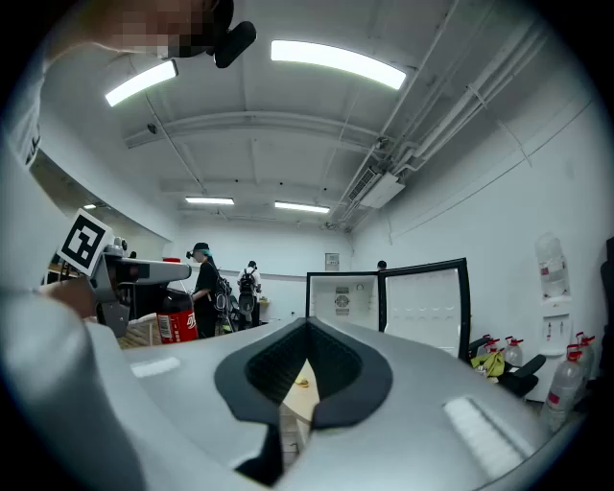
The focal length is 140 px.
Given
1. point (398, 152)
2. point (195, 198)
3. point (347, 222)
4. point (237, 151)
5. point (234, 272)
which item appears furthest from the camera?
point (347, 222)

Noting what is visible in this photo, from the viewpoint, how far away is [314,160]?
8.677ft

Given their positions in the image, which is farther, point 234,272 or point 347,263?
point 347,263

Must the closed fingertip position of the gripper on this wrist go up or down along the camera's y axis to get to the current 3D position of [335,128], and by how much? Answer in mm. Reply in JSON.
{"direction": "up", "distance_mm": 1944}

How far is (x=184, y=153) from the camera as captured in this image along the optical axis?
2.149m

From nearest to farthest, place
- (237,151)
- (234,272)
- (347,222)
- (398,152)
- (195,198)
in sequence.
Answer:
(398,152), (237,151), (195,198), (234,272), (347,222)

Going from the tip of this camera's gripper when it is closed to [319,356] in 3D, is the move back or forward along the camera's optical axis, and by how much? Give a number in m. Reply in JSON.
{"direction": "back", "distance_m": 0.020}

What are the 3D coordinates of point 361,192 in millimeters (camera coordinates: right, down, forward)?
(1072, -1020, 2668)

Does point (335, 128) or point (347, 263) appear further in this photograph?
point (347, 263)

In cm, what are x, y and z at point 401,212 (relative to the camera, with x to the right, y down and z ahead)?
(194.5, -64.9, 263.5)

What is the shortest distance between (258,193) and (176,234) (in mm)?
3011

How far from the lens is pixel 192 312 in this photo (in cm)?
18.1

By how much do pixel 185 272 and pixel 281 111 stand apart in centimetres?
256.9

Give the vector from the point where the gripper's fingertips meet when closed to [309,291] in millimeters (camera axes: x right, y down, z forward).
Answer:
(22, 213, 687)

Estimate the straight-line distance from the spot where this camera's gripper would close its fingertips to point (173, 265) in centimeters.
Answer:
19.1

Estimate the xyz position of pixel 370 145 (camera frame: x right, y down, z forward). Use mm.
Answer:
(1122, -1734, 2134)

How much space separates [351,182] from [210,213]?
3792mm

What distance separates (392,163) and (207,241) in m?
4.909

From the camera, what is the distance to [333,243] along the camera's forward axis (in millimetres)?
4656

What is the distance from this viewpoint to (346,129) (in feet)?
6.502

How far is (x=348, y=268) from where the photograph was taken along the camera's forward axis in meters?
4.573

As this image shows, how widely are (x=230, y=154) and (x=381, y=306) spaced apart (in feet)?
10.878

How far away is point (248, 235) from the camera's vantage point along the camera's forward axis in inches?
163.17

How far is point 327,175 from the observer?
3.024m

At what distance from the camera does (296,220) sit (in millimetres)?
4325

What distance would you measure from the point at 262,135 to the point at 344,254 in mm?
3937
